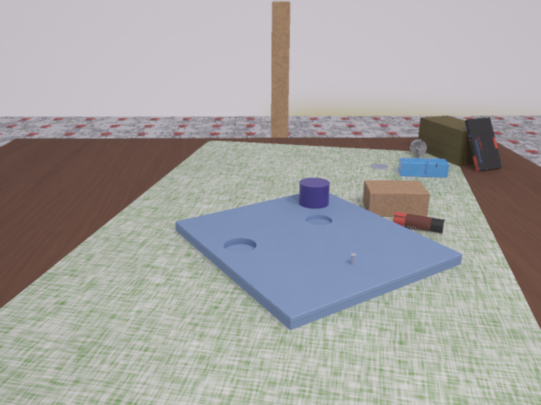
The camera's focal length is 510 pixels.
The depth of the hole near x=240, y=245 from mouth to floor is 0.7 cm.
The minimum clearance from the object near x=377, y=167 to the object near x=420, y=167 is 1.6 cm.
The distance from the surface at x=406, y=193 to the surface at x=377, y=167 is 17.7 cm.
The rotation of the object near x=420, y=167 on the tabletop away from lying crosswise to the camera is 5 deg.
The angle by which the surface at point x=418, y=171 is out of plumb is 1 deg.
